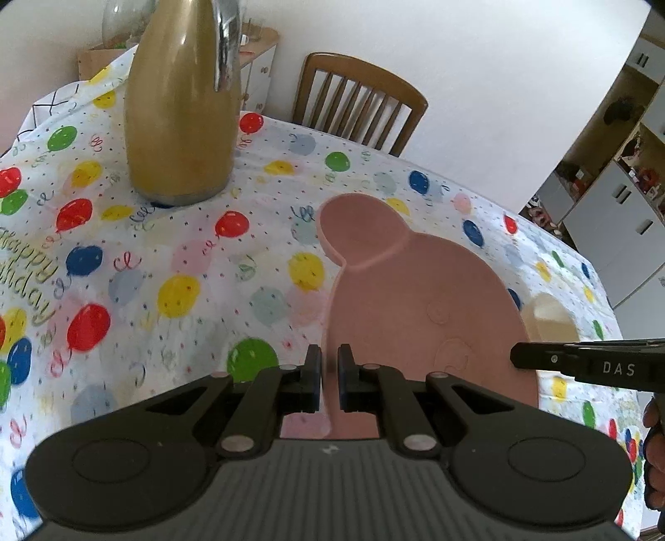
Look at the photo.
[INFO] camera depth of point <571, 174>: 2149 millimetres
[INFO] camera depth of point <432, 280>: 218 millimetres
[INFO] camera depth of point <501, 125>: 1008 millimetres
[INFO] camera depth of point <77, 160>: 282 millimetres
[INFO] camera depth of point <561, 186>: 2246 millimetres
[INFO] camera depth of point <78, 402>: 175 millimetres
